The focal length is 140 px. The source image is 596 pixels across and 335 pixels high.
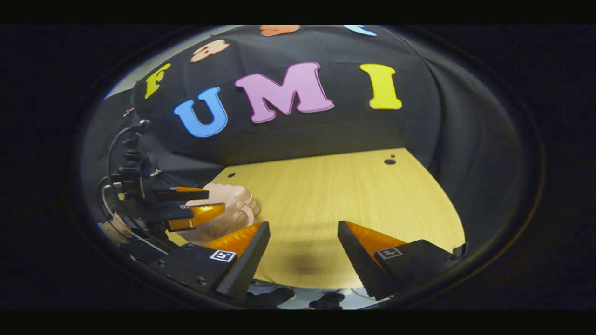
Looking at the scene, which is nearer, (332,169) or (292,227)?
(292,227)

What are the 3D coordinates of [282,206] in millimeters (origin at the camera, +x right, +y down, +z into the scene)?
(-55, 113, 494)

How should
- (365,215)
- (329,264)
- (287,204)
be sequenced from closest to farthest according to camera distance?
(329,264) → (365,215) → (287,204)

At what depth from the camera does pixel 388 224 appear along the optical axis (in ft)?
1.029

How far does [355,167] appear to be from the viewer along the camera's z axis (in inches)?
23.33

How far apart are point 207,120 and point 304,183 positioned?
0.634 m

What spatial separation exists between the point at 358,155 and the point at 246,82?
0.678m

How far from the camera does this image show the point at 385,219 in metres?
0.331

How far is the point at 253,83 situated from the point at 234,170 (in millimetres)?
610

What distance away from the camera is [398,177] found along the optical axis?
461mm

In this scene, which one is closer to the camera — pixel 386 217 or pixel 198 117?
pixel 386 217

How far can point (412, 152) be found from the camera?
2.039ft

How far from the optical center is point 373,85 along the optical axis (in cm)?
39.0

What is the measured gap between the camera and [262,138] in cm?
67.1

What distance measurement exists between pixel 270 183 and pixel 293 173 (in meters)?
0.119

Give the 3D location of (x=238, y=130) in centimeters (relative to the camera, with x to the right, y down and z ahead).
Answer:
(-30.4, -27.6, 63.1)

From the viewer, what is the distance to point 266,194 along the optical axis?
575mm

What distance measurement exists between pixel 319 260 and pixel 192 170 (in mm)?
1018

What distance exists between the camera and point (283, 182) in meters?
0.615

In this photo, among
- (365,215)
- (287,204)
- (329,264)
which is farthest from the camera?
(287,204)

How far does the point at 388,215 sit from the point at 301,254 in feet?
0.926

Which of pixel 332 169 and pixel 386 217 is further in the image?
pixel 332 169

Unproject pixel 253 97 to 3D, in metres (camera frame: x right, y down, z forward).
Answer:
(-0.198, -0.402, 0.490)
